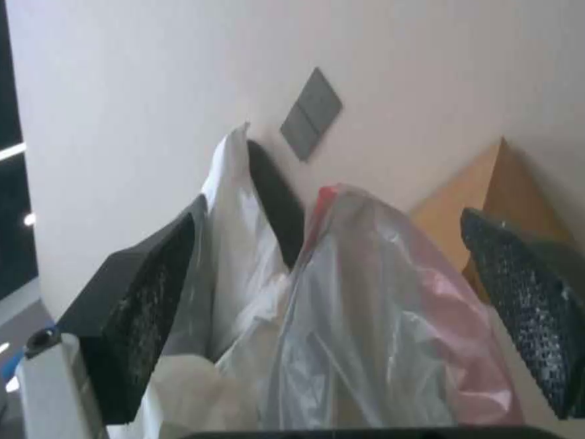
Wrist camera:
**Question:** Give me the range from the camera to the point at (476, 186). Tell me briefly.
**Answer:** From the viewpoint of this photo, the point at (476, 186) is 0.502 metres away.

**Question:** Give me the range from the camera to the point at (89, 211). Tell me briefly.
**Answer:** From the viewpoint of this photo, the point at (89, 211) is 1.910 metres away.

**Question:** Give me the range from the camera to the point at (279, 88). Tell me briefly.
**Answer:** From the viewpoint of this photo, the point at (279, 88) is 0.813 metres away.

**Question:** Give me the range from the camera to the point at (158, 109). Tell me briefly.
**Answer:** From the viewpoint of this photo, the point at (158, 109) is 1.149 metres away.

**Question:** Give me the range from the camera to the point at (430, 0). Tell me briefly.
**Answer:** From the viewpoint of this photo, the point at (430, 0) is 0.547 metres away.

